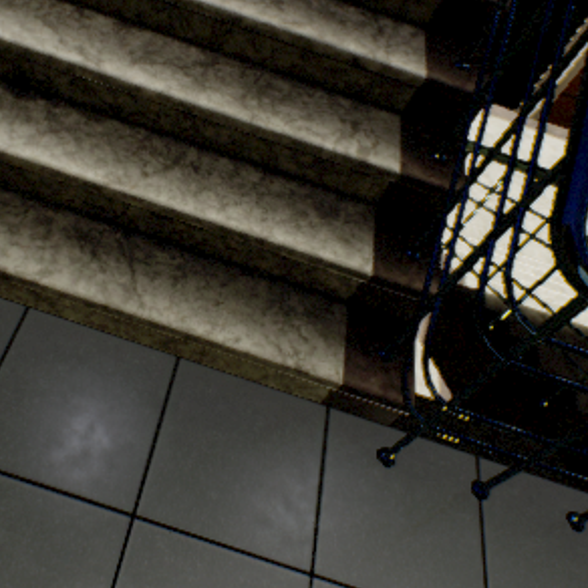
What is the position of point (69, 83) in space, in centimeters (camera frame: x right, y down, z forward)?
(-74, -69, 195)

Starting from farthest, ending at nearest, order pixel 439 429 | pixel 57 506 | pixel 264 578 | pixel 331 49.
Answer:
pixel 331 49, pixel 439 429, pixel 264 578, pixel 57 506

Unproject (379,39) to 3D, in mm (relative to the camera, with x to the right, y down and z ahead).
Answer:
(276, -871, 2171)

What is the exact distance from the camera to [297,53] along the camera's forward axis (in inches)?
83.1

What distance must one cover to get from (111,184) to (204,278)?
415 millimetres

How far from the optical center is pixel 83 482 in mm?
1736

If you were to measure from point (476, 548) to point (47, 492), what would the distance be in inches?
48.6

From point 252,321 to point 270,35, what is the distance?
3.04 feet

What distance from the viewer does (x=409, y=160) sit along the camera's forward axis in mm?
2135

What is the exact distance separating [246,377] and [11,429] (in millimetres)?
727

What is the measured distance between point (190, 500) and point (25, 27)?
5.00 ft

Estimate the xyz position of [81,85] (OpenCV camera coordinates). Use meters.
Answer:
(-0.70, -0.68, 1.95)

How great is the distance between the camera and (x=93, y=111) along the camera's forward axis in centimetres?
202

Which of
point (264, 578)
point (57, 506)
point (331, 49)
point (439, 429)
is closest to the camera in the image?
point (57, 506)

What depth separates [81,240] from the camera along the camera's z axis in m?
1.94

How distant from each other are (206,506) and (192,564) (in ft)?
0.50

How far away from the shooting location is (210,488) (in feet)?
6.10

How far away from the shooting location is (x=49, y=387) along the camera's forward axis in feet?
6.02

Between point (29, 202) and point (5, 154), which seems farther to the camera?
point (29, 202)

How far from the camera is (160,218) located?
77.9 inches

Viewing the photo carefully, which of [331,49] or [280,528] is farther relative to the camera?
[331,49]

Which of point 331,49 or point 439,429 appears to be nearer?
point 439,429

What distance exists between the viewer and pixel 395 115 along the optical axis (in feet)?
7.39
